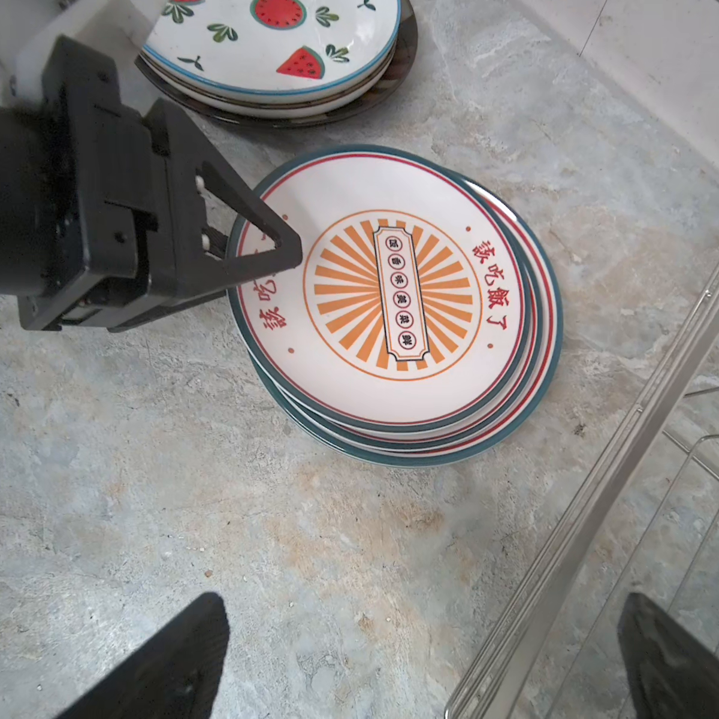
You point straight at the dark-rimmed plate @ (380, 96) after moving 0.7 inches to the left and 5.3 inches up.
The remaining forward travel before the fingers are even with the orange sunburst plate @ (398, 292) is 7.5 inches.
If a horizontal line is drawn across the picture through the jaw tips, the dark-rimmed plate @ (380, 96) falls above it.
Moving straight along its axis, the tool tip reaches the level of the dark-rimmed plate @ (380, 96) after 11.9 inches.
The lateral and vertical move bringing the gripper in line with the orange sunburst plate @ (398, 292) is 0.2 inches to the left and 0.9 inches up.
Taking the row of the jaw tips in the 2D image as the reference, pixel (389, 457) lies above it.
